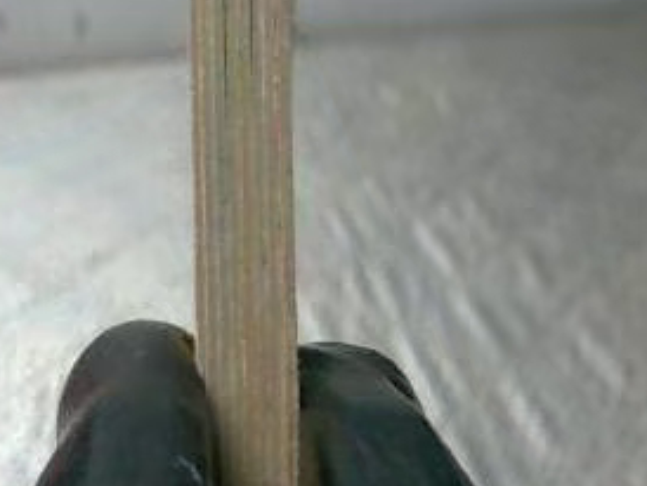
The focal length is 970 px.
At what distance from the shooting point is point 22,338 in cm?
78.1

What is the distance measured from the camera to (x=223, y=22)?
8.6 centimetres

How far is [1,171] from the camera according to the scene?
1093 millimetres

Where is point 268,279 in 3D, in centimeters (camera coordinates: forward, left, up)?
(7.9, 0.5, -0.3)

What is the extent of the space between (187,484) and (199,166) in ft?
0.10

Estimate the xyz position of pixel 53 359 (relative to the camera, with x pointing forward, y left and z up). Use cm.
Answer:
(75.5, 21.8, -9.5)

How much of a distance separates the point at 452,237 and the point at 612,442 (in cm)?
30.4

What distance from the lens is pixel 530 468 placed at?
2.100 feet

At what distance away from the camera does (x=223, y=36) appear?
8.6 centimetres

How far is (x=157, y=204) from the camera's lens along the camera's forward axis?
100.1cm

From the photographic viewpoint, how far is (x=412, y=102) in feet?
4.10

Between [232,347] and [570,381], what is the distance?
68.1cm

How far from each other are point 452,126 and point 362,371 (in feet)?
3.66

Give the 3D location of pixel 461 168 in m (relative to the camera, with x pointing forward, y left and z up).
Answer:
(1.065, -0.142, 0.076)

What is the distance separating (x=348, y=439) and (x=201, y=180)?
26 mm

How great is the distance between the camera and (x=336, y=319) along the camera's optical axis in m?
0.80

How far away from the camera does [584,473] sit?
25.05 inches
